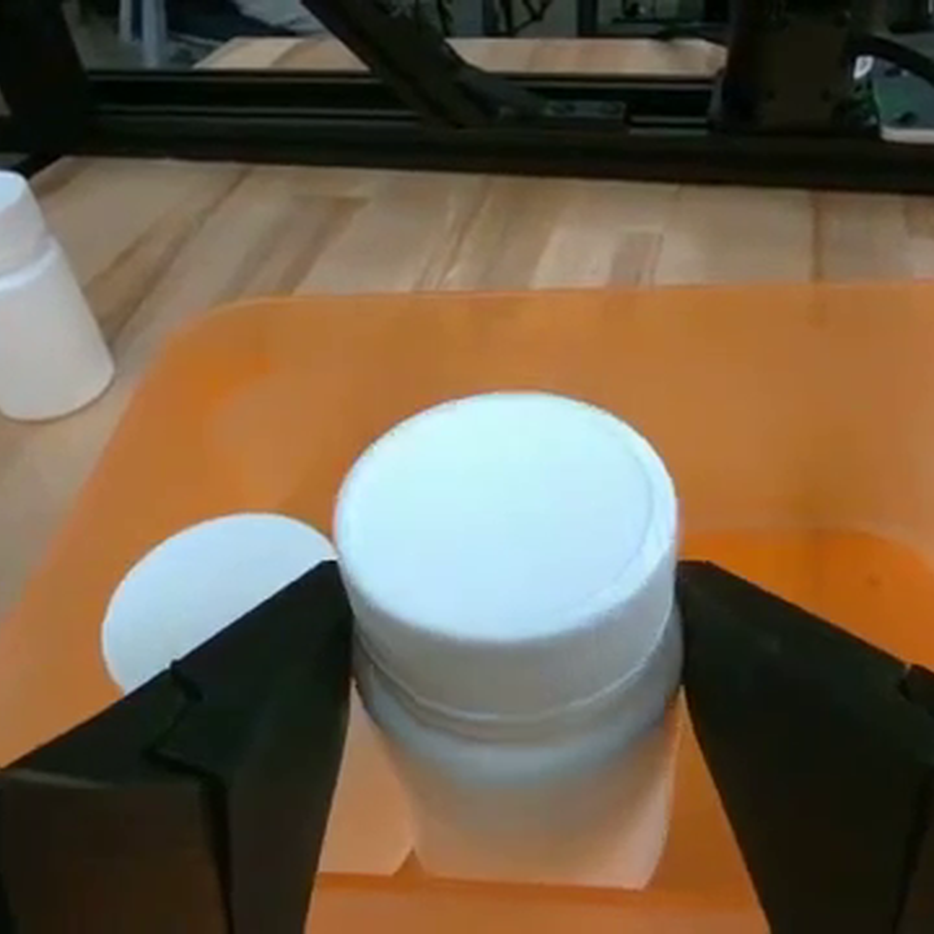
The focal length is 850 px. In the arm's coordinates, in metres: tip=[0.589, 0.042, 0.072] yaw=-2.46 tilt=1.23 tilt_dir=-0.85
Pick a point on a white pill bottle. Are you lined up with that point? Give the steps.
White pill bottle: pixel (504, 507)
Spot straight below the gripper: (531, 605)
Error right in the image ≈ -0.002 m
Error up in the image ≈ -0.007 m, after correcting for the viewing angle (in raw pixels, the point is above the landing spot)
Image right, in the arm's axes = (cos(yaw), sin(yaw)) = (cos(-2.46), sin(-2.46)) = (-0.777, -0.630)
Image up, in the arm's axes = (-sin(yaw), cos(yaw)) = (0.630, -0.777)
Move = error right × image right + error up × image up = -0.002 × (-0.777, -0.630) + (-0.007) × (0.630, -0.777) = (-0.003, 0.007) m
Target = tip + move = (0.589, 0.042) + (-0.003, 0.007) = (0.586, 0.049) m
Distance to move = √((-0.003)² + 0.007²) = 0.008 m
Lined up (within 0.02 m)? 0.008 < 0.02, so yes
